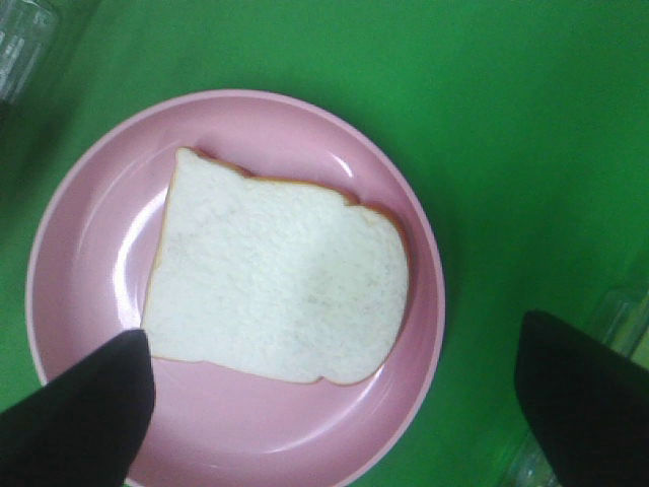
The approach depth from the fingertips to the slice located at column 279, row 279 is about 126 millimeters.
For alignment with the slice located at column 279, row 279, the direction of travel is left.
